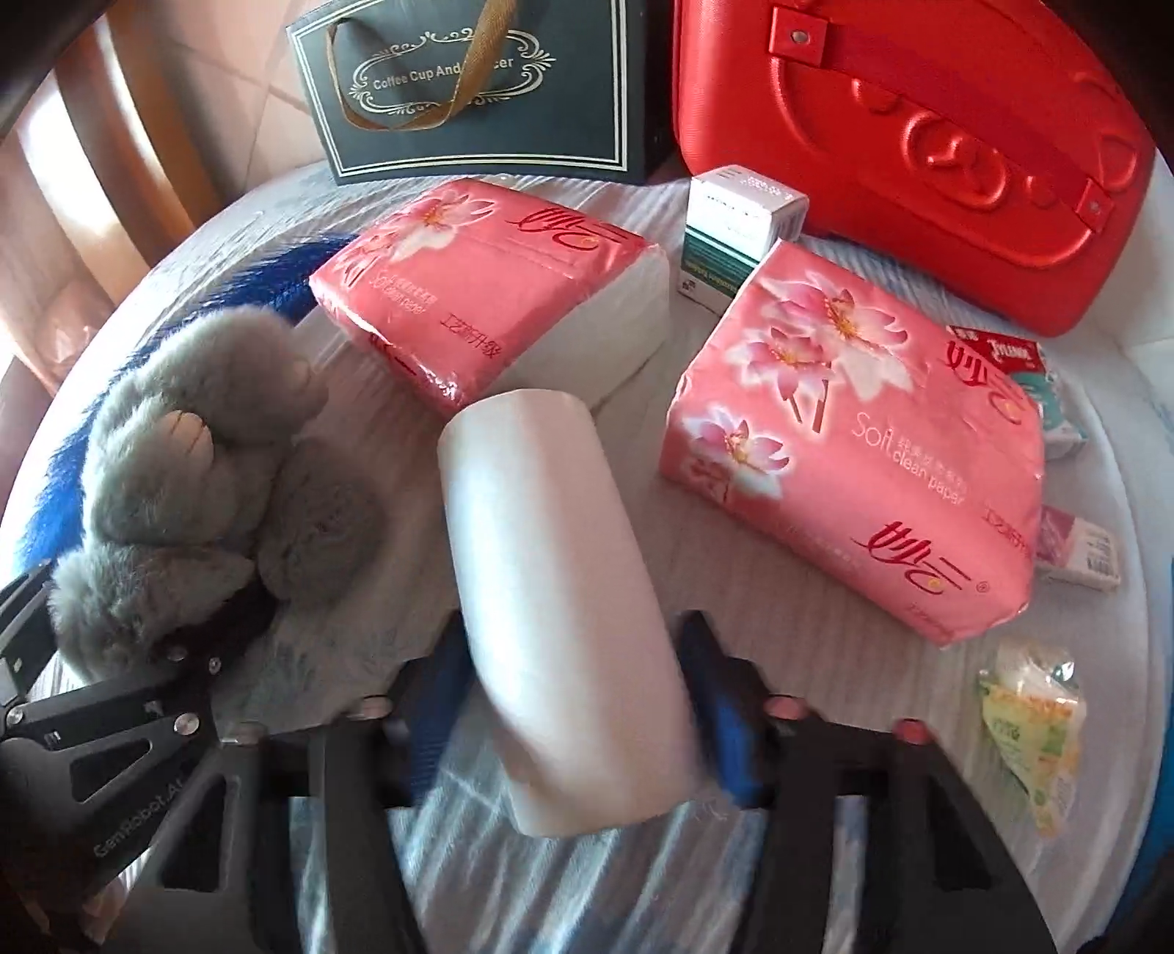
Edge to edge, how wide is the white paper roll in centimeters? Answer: 4.1 centimetres
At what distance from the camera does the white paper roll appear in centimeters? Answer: 8.8 centimetres
